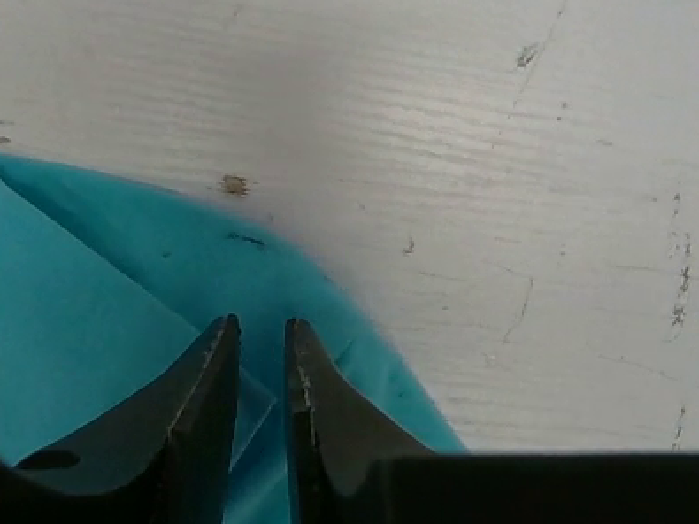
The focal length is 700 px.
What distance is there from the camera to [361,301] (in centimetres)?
17.0

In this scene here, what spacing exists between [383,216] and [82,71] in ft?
0.253

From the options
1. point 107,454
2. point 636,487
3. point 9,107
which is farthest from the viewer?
point 9,107

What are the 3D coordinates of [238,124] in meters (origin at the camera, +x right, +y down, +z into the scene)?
(-0.026, -0.032, 0.159)

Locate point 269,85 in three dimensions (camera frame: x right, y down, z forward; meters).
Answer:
(-0.018, -0.040, 0.158)

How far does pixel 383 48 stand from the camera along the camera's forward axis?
15.8 centimetres

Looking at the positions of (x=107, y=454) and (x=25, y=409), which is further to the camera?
(x=25, y=409)

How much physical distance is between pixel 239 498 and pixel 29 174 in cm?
9.0

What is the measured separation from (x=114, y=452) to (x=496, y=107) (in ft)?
0.393

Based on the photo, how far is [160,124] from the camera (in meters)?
0.157

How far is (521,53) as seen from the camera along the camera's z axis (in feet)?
0.529

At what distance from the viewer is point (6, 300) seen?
154 millimetres

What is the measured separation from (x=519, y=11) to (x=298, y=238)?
0.072 meters

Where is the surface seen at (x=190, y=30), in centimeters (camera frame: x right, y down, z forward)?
(-3.6, -5.2, 15.4)

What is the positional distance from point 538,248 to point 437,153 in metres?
0.034

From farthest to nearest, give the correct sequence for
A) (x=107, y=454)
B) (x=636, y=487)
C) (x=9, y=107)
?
(x=9, y=107), (x=107, y=454), (x=636, y=487)

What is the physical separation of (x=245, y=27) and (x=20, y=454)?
0.113 m

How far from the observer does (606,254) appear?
172 millimetres

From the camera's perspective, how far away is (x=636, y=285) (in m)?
0.175

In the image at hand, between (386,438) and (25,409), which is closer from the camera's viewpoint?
(386,438)

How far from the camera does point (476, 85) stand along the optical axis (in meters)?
0.162

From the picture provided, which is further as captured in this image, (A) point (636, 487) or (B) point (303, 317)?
(B) point (303, 317)

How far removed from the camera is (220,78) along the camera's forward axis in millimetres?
156
